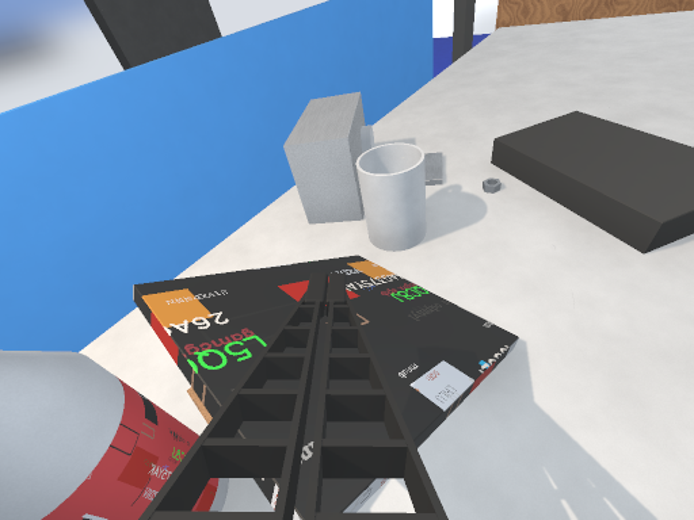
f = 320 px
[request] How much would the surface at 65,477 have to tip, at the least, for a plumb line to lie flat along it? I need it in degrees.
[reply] 0
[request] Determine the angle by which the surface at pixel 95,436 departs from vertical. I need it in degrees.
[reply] 0
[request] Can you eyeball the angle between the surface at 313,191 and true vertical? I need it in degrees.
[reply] 0
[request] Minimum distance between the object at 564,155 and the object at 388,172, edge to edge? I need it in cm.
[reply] 13
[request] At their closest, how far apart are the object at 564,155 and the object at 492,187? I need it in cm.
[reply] 3
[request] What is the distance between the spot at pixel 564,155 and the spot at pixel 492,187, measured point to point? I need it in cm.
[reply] 8
